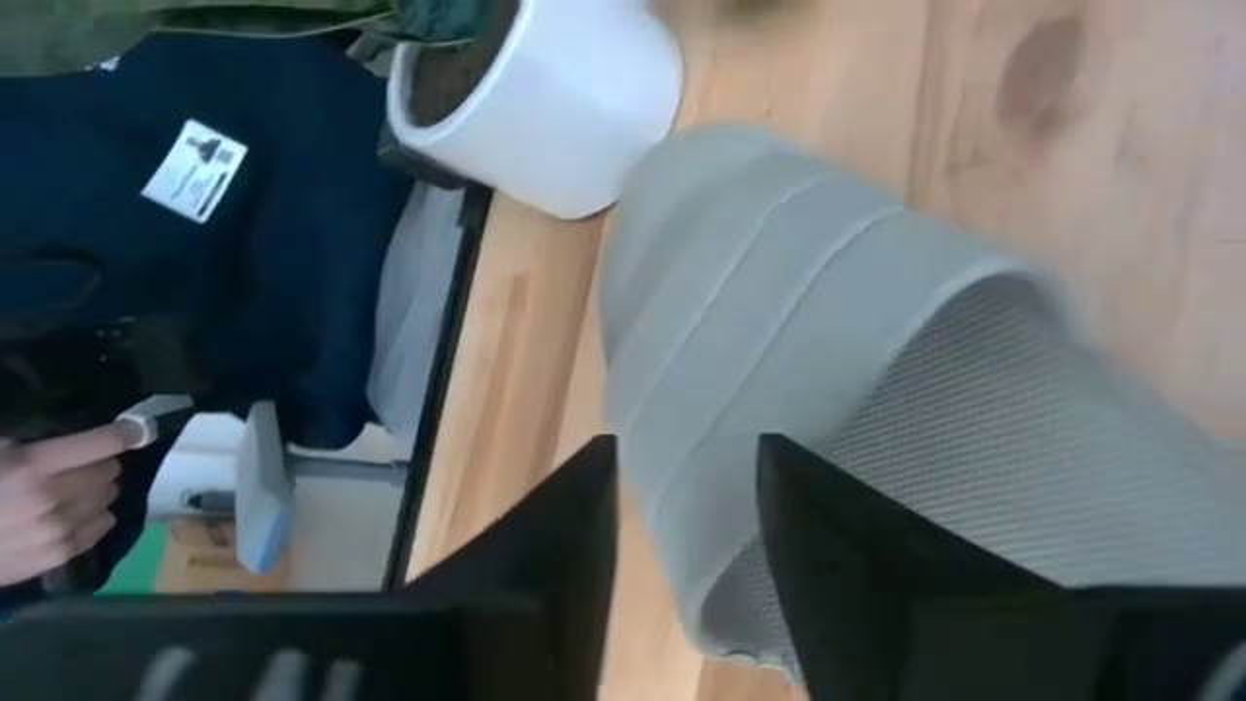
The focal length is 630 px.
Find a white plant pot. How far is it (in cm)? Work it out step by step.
Pixel: (548, 135)
Edges: (388, 109), (676, 109)
Apparent size = 676 - 388 = 288 px
True size ~ 11.2 cm
Depth = focal length * true size / apparent size = 630 * 11.2 / 288 = 24.5 cm
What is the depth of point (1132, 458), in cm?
12.1
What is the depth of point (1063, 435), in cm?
12.7
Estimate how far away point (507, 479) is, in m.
0.275
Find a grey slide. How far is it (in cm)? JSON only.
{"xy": [820, 320], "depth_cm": 11.5}
